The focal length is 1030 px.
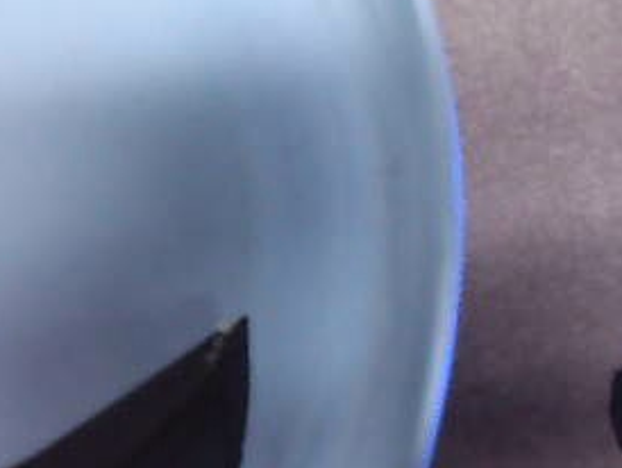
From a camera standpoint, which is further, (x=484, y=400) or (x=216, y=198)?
(x=484, y=400)

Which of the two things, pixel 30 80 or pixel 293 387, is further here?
pixel 30 80

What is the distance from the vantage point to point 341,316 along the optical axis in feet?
0.549

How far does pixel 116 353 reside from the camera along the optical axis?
0.678 feet

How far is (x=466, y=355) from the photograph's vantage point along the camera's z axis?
0.886ft

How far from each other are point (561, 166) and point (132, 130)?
114 mm

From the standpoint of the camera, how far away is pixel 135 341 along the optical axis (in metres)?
0.205

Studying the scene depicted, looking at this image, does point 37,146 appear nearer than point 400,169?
No

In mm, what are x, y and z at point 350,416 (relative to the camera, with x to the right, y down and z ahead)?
(6, 27, 158)

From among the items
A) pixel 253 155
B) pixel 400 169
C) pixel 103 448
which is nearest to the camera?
pixel 103 448

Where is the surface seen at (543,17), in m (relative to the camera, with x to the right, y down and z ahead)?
(0.061, -0.057, 0.263)

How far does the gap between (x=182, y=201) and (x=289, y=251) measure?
1.10 inches

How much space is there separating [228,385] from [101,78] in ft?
0.330

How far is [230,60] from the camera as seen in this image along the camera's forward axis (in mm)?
193

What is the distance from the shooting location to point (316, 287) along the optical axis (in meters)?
0.176

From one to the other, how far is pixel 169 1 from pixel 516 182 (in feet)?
0.364

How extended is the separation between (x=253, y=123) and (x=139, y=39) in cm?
2.9

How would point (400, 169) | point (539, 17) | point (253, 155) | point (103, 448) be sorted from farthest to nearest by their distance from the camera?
point (539, 17)
point (253, 155)
point (400, 169)
point (103, 448)

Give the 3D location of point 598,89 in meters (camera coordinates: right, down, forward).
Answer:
(0.073, -0.037, 0.256)

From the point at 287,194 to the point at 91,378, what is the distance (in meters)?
0.055

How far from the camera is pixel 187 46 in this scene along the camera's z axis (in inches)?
7.74

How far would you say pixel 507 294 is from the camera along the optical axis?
10.48 inches

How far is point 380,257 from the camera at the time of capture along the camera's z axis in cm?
16.1
